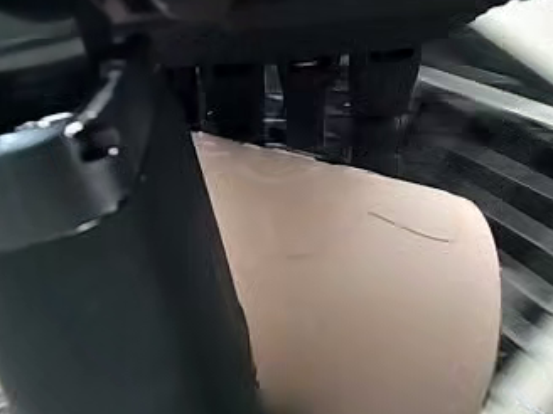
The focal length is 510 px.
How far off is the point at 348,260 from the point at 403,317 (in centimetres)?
1.6

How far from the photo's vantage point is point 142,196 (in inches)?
2.25

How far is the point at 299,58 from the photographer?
0.09 meters

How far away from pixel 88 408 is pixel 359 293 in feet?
0.18

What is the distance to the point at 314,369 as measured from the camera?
3.98 inches

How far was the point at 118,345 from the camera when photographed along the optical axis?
0.203ft

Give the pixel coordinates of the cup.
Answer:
(368,317)

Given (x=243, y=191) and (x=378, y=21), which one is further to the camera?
(x=243, y=191)

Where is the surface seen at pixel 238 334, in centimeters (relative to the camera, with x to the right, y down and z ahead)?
(-0.6, 2.0, 8.0)

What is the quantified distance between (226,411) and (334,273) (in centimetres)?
3.6

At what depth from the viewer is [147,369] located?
65 mm

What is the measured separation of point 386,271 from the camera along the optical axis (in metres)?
0.10

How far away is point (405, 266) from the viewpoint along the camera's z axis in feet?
0.34

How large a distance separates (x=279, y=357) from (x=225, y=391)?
2.5cm

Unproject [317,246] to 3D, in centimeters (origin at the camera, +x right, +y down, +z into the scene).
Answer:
(0.8, 0.8, 10.2)

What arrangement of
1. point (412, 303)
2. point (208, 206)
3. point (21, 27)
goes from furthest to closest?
point (412, 303)
point (208, 206)
point (21, 27)

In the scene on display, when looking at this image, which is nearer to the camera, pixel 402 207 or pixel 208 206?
pixel 208 206

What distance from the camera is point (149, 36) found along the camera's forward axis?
6.1cm
